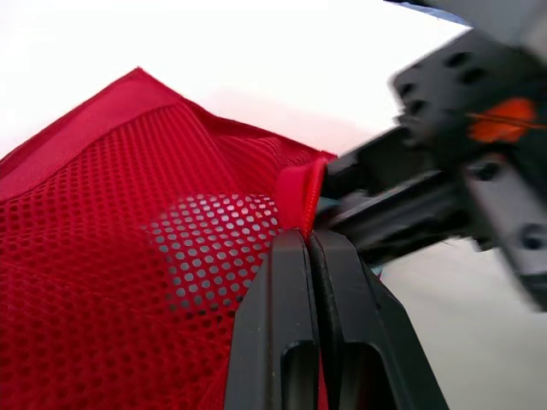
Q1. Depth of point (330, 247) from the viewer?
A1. Roughly 7.6 cm from the viewpoint.

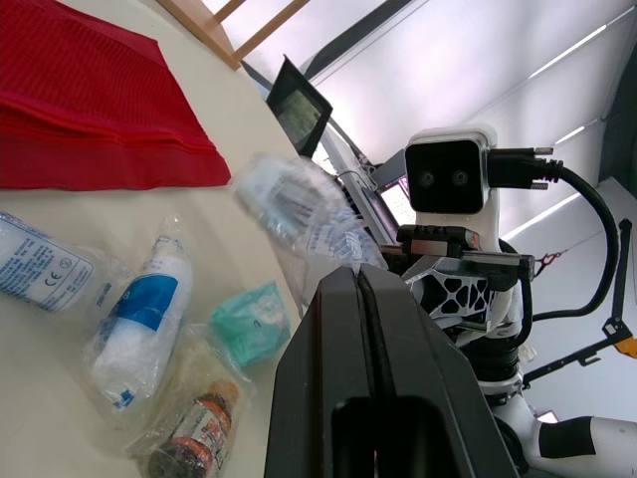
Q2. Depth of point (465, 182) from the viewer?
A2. Roughly 19.3 cm from the viewpoint.

